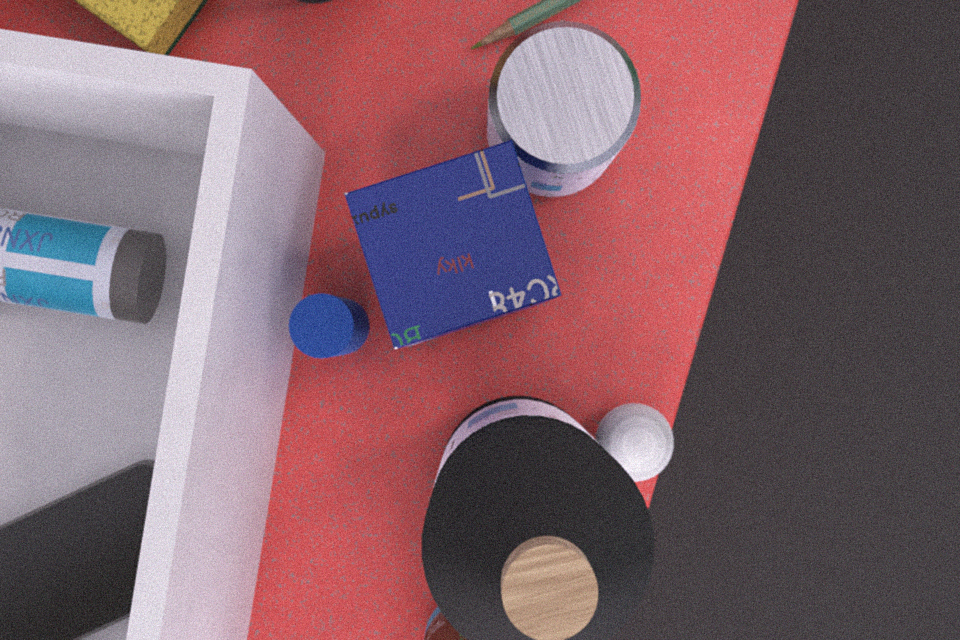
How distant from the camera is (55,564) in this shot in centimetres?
66.9

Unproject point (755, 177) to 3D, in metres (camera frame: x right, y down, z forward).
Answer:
(0.305, -0.158, 1.316)

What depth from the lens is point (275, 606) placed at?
0.680 meters

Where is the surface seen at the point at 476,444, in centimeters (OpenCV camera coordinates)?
(-0.1, 4.8, 46.1)

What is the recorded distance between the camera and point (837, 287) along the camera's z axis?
1.315m

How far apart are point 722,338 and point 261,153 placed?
89.1cm

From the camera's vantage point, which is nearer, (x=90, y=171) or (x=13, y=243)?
(x=13, y=243)

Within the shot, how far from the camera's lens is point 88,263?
0.628 m

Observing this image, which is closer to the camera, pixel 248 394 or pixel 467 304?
pixel 467 304

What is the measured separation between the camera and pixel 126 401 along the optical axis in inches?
26.68

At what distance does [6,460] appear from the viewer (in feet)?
2.222

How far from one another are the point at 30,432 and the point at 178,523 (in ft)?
0.845

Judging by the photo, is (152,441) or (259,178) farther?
(152,441)

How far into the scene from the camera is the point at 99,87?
0.487 meters

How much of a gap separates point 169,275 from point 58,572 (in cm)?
17.8

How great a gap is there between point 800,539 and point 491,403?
771mm

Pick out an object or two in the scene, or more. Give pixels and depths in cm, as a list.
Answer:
- bottle (534, 528): 39.5 cm
- cylinder (328, 326): 59.4 cm

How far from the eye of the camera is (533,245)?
1.618ft
